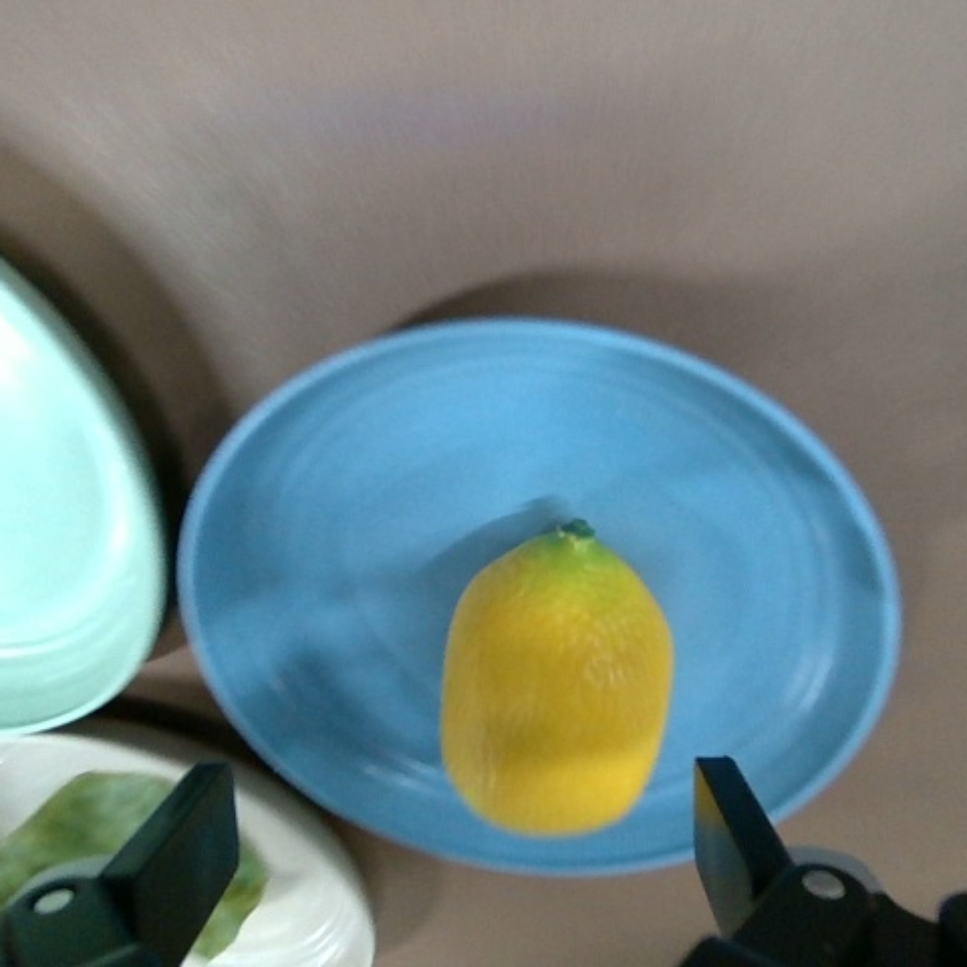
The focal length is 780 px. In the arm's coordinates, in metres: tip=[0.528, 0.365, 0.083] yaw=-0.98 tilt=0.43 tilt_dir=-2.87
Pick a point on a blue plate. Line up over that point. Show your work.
Blue plate: at (375, 506)
Going straight down, the gripper lands at: (492, 664)
Gap right in the image ≈ -0.045 m
Gap up in the image ≈ 0.011 m
Image right, in the arm's axes = (cos(yaw), sin(yaw)) = (cos(-0.98), sin(-0.98)) = (0.557, -0.830)
Image up, in the arm's axes = (-sin(yaw), cos(yaw)) = (0.830, 0.557)
Move = gap right × image right + gap up × image up = -0.045 × (0.557, -0.830) + 0.011 × (0.830, 0.557) = (-0.016, 0.043) m
Target = tip + move = (0.528, 0.365) + (-0.016, 0.043) = (0.512, 0.408) m
Distance to move = √((-0.016)² + 0.043²) = 0.046 m
Already lined up (within 0.02 m)? 0.046 ≥ 0.02, so no
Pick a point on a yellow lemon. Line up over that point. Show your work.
Yellow lemon: at (555, 675)
Going straight down, the gripper lands at: (492, 664)
Gap right in the image ≈ 0.016 m
Gap up in the image ≈ 0.000 m
Image right, in the arm's axes = (cos(yaw), sin(yaw)) = (cos(-0.98), sin(-0.98)) = (0.557, -0.830)
Image up, in the arm's axes = (-sin(yaw), cos(yaw)) = (0.830, 0.557)
Move = gap right × image right + gap up × image up = 0.016 × (0.557, -0.830) + 0.000 × (0.830, 0.557) = (0.009, -0.013) m
Target = tip + move = (0.528, 0.365) + (0.009, -0.013) = (0.537, 0.352) m
Distance to move = √(0.009² + (-0.013)²) = 0.016 m
Already lined up (within 0.02 m)? 0.016 < 0.02, so yes
